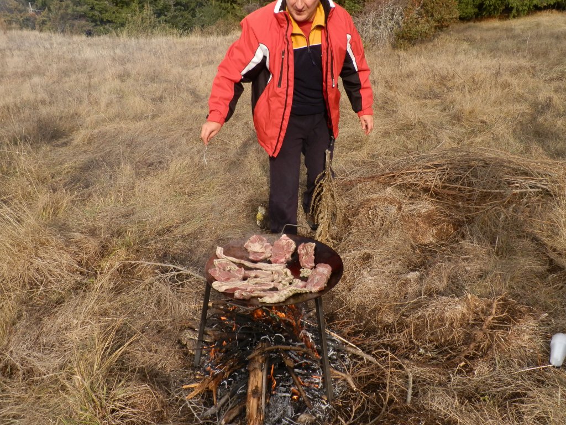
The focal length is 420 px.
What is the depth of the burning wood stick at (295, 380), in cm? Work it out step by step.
Opposite edges: (283, 352), (308, 408)
Actual span: about 31.5 cm
Span in the image = sqrt((308 - 283)^2 + (408 - 352)^2) = 61 px
Depth = focal length * actual span / span in the image = 420 * 31.5 / 61 = 216.9 cm
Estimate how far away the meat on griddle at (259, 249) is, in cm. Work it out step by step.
Opposite edges: (243, 246), (272, 246)
Actual span: about 15.1 cm
Span in the image = 272 - 243 = 29 px
Depth = focal length * actual span / span in the image = 420 * 15.1 / 29 = 218.7 cm
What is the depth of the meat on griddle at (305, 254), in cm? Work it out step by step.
Opposite edges: (306, 242), (305, 268)
Actual span: about 13.4 cm
Span in the image = sqrt((306 - 305)^2 + (268 - 242)^2) = 26 px
Depth = focal length * actual span / span in the image = 420 * 13.4 / 26 = 216.5 cm
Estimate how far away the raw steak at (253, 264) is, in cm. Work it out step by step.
Opposite edges: (215, 251), (282, 270)
Actual span: about 35.0 cm
Span in the image = sqrt((282 - 215)^2 + (270 - 251)^2) = 70 px
Depth = focal length * actual span / span in the image = 420 * 35.0 / 70 = 210.0 cm
